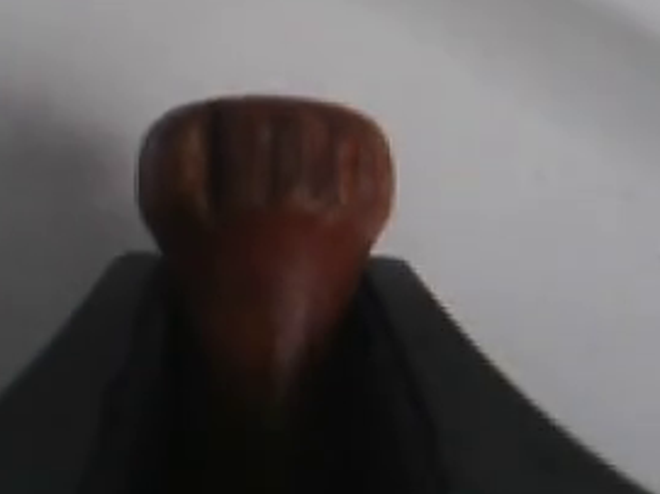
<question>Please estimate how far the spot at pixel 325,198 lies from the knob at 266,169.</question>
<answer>0.2 in</answer>
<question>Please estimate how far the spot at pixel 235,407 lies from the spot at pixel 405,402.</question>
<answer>0.5 in</answer>
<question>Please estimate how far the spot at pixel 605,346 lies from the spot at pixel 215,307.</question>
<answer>2.6 in</answer>
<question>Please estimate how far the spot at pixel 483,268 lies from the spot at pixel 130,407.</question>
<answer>3.0 in</answer>
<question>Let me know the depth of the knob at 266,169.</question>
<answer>4.0 in</answer>
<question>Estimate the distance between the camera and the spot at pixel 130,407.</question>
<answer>3.4 in</answer>
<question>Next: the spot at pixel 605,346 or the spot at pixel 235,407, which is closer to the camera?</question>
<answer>The spot at pixel 235,407</answer>
